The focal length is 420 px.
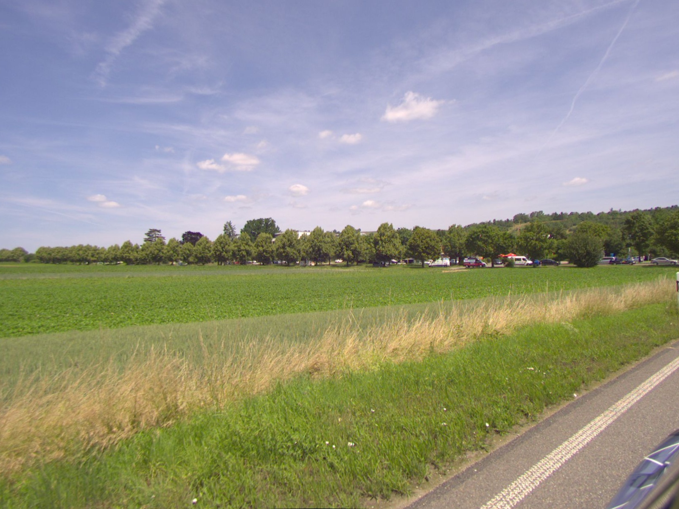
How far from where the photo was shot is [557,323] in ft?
26.4

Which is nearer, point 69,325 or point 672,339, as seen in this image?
point 672,339

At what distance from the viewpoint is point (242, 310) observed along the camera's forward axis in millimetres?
19985

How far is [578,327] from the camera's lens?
7572 millimetres

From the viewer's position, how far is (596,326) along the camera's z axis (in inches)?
310

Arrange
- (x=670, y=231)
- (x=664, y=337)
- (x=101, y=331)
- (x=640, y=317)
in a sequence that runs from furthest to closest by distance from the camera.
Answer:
(x=670, y=231)
(x=101, y=331)
(x=640, y=317)
(x=664, y=337)

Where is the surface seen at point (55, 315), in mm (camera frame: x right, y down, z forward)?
(-13008, 2680, 18703)

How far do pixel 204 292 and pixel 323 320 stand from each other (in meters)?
19.8

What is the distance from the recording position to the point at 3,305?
21963mm

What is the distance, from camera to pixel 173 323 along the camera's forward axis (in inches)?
583

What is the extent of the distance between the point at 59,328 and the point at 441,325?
13374mm

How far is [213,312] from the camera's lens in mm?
19347

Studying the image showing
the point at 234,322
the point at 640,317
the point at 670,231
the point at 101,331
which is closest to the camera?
the point at 640,317

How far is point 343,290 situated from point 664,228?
2910 inches

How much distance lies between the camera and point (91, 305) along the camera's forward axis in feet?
77.2

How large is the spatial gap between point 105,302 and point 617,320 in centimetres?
2428

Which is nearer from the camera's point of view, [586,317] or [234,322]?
[586,317]

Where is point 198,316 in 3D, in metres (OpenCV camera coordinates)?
(-6.14, 2.60, 18.11)

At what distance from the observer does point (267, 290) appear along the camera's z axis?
34.0m

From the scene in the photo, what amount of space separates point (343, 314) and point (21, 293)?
26321 millimetres

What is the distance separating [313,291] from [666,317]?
84.3 feet

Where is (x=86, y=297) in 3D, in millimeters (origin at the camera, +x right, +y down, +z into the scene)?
(-15865, 2632, 25685)

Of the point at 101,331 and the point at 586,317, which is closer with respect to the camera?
the point at 586,317
